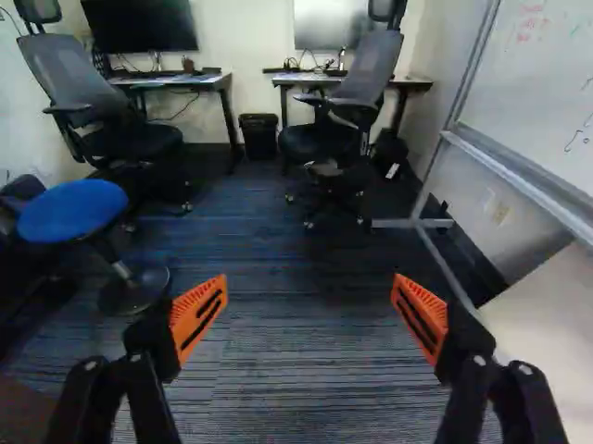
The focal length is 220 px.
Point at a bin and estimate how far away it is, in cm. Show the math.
Position in the image: (259, 135)
Edge pixels: (258, 114), (258, 160)
Span in pixels = 160 - 114 = 46 px
True span ≈ 44.2 cm
Distance = focal length · true span / span in pixels = 220 · 44.2 / 46 = 211.4 cm
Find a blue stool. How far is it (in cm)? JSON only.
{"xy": [74, 211], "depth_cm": 74.7}
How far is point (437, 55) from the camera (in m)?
1.606
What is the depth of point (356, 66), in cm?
126.7
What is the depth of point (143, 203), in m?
1.714
